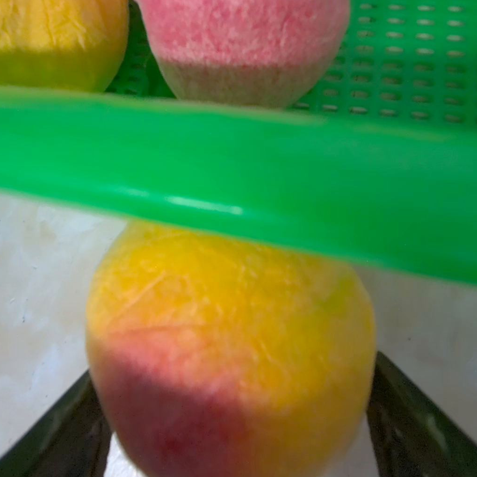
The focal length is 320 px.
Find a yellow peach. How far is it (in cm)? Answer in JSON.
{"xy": [227, 336], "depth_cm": 6.3}
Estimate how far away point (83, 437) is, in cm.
6.9
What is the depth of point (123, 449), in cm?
6.9
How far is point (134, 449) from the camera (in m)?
0.066
